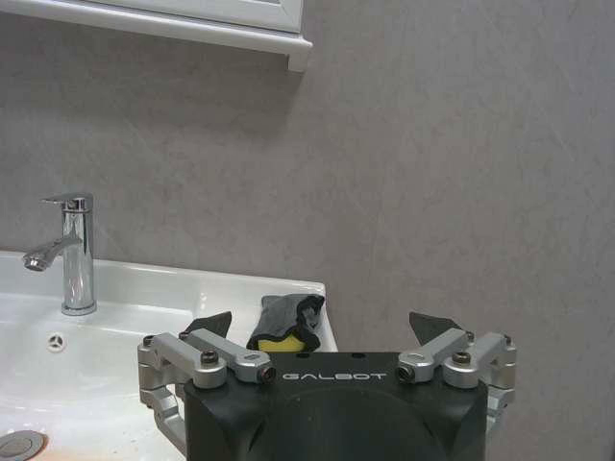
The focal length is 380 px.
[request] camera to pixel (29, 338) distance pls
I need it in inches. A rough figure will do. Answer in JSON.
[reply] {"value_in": 21}
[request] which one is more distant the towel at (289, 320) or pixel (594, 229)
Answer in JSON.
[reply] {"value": "pixel (594, 229)"}
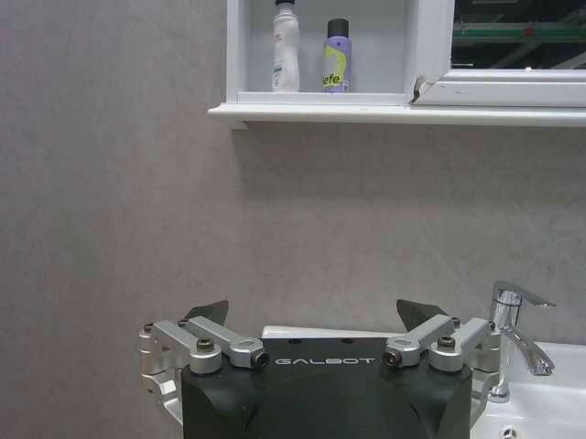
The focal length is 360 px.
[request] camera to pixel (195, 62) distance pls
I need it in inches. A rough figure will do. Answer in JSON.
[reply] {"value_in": 25}
